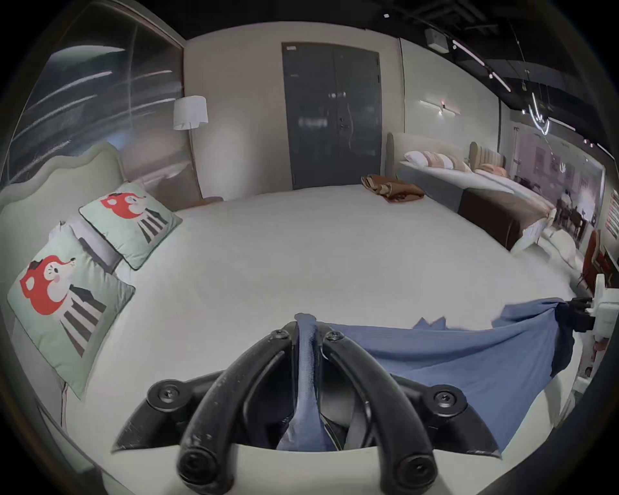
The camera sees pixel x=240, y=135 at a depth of 205.1 centimeters.
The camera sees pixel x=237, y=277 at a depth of 46.2 centimeters.
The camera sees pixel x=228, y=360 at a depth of 27.2 centimeters.
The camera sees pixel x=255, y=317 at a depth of 35.8 centimeters.
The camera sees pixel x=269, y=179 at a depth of 248.0 centimeters.
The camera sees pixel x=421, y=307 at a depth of 34.3 centimeters.
